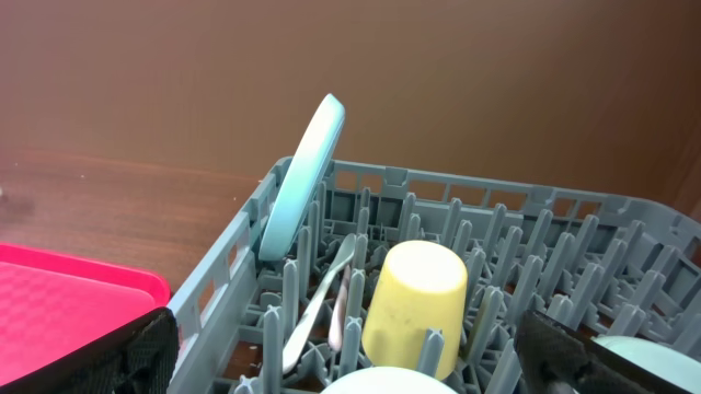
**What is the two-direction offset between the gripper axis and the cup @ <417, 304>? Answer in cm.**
The in-plane displacement from the gripper axis to the cup @ <417, 304> amounts to 4.5 cm right and 8.7 cm down.

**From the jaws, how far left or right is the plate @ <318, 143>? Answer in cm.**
2.4 cm left, approximately.

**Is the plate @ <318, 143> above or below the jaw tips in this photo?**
In the photo, the plate @ <318, 143> is above the jaw tips.

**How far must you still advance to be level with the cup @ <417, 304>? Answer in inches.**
4.2 in.

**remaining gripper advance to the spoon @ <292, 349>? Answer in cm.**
12.3 cm ahead.

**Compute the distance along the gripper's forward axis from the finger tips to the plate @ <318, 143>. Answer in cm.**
Something like 20.5 cm.

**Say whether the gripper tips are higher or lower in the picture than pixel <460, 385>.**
In the picture, the gripper tips appear higher than pixel <460, 385>.

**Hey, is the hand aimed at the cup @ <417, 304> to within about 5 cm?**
no

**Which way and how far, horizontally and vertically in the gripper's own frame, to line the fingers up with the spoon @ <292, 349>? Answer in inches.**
The gripper should go 1.6 in left and 5.7 in down.

